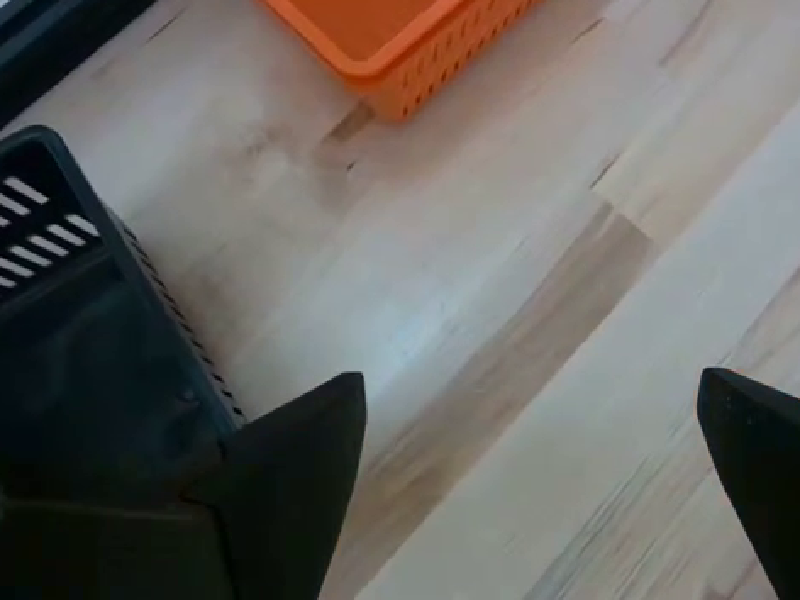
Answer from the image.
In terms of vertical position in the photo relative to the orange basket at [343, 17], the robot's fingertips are further down.
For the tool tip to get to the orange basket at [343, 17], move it 6.8 centimeters to the left, 8.8 centimeters up and 15.4 centimeters forward.
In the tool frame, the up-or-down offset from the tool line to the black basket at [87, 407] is 4.8 centimeters down.
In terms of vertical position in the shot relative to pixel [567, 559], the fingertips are further up.
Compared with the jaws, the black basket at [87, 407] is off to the left.
